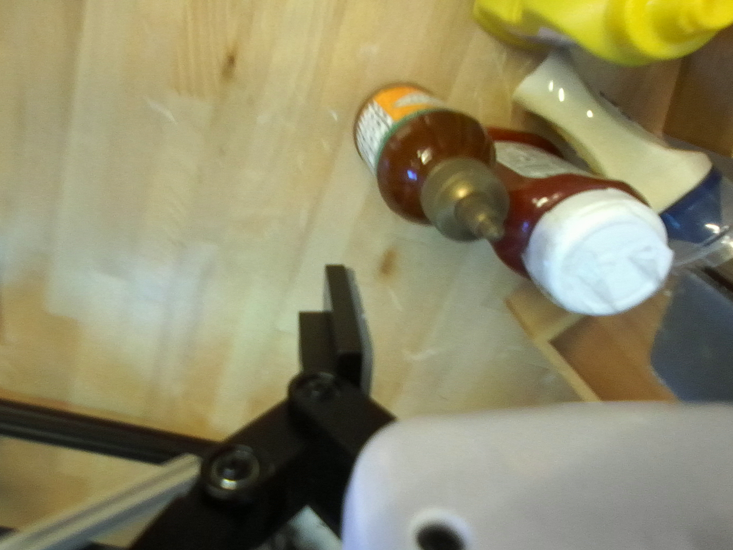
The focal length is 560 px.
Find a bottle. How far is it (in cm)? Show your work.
Position in the image: (424, 143)
Endpoints: (404, 217), (465, 114)
Apparent span = sqrt((465 - 404)^2 + (217 - 114)^2) = 120 px
True span ≈ 5.3 cm
Distance = focal length * true span / apparent span = 560 * 5.3 / 120 = 24.7 cm
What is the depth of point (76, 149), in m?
0.360
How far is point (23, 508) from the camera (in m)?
0.499
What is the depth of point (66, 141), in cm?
35.8
